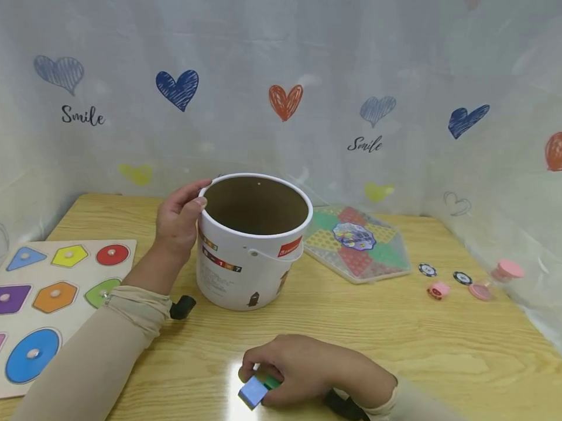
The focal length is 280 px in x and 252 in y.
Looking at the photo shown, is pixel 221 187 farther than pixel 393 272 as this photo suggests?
No

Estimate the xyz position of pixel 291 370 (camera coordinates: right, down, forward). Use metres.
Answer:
(0.013, 0.231, 0.364)

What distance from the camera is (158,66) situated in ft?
1.567

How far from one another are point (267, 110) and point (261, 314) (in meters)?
0.439

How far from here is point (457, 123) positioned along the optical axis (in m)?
0.645

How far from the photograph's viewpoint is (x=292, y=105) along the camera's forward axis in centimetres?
57.0

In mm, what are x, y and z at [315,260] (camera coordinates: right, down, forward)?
(73, 122, 621)

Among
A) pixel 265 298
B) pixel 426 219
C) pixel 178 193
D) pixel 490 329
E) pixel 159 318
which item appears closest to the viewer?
pixel 159 318

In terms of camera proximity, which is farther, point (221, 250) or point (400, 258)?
point (400, 258)

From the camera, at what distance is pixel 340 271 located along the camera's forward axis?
0.611 meters

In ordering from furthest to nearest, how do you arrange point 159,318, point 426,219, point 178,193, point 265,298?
point 426,219 > point 265,298 > point 178,193 > point 159,318

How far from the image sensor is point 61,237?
0.544 m

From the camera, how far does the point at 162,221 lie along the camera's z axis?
1.289ft

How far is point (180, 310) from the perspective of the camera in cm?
41.4

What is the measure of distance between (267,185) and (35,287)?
46.3 cm

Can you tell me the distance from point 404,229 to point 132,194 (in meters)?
0.739

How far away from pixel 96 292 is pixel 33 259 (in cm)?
15.8

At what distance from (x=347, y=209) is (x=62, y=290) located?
0.682 metres

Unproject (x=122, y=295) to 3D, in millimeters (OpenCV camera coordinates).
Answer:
(-206, 123, 340)

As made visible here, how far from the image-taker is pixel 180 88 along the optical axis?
0.507 metres

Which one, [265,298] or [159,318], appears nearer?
[159,318]

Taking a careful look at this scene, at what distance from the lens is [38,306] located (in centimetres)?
41.7

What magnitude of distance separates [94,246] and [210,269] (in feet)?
0.925
